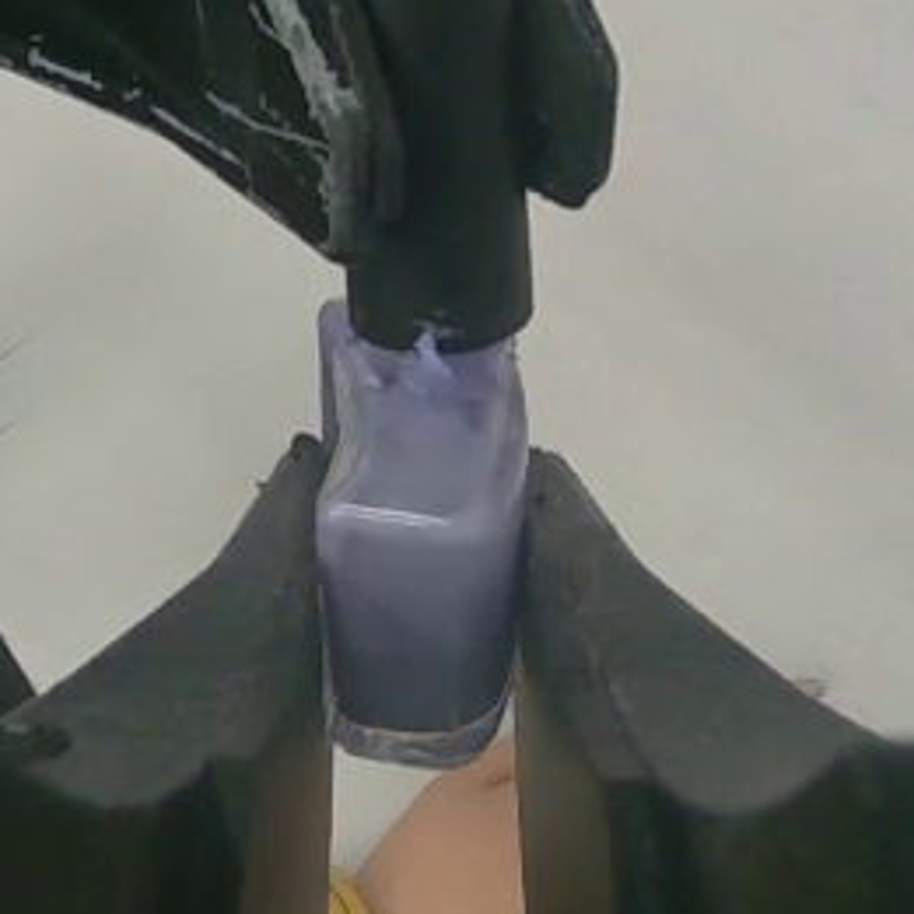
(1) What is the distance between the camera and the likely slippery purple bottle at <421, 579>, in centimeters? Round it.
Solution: Roughly 11 centimeters.
